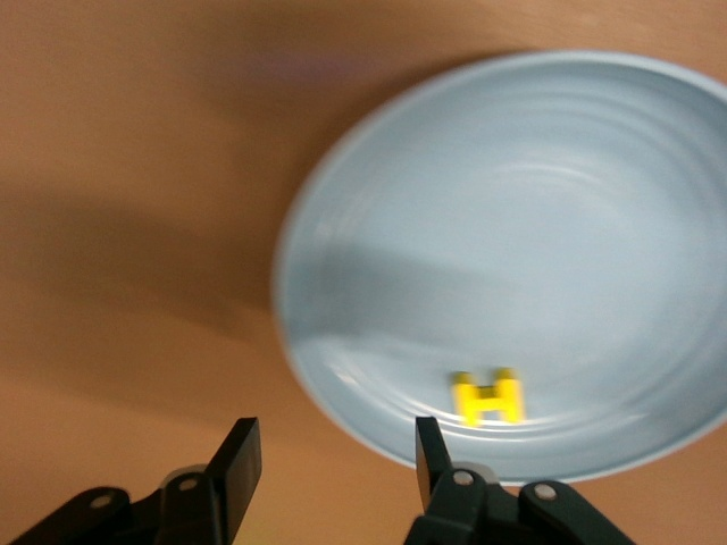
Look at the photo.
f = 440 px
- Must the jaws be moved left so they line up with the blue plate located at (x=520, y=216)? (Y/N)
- N
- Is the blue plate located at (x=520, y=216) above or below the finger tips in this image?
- Above
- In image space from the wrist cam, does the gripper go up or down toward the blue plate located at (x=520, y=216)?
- Up
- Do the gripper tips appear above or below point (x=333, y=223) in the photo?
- Below
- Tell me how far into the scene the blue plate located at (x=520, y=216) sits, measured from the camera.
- Around 172 millimeters
